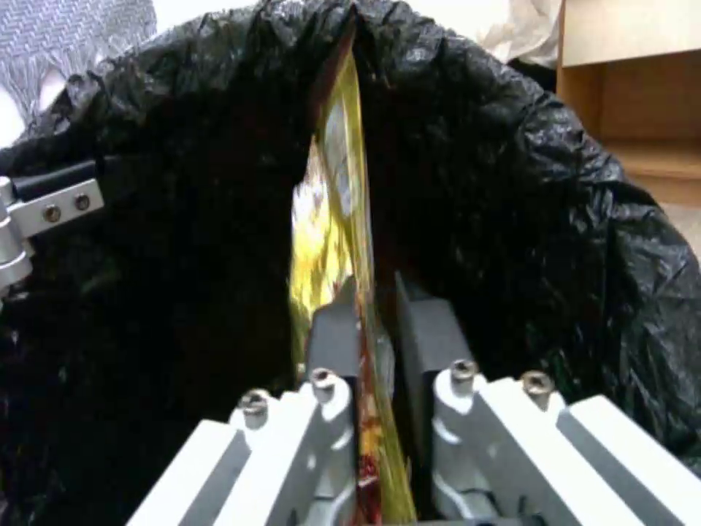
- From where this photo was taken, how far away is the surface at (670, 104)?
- approximately 107.1 cm
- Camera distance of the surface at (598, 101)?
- approximately 117.3 cm
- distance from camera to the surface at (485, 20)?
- approximately 82.2 cm
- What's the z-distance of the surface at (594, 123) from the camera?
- approximately 118.3 cm
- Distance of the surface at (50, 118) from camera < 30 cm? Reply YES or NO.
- YES
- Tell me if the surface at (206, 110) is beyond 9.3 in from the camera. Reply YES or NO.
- NO
